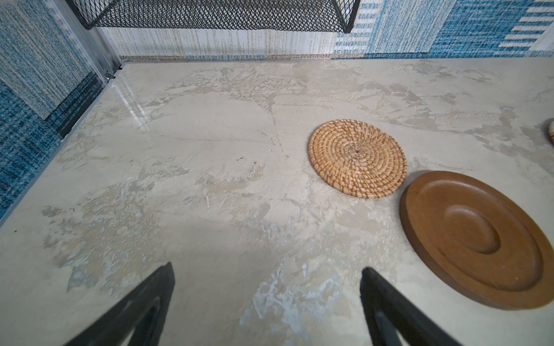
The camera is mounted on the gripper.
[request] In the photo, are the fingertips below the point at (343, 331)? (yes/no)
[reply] No
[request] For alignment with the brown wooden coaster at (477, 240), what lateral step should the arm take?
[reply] Right 180 mm
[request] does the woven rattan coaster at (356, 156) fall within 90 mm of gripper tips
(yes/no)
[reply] No
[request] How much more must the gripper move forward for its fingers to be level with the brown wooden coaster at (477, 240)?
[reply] About 56 mm
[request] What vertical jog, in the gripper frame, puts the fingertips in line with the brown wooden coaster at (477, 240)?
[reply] Down 37 mm
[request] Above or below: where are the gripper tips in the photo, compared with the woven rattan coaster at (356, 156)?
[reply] Below
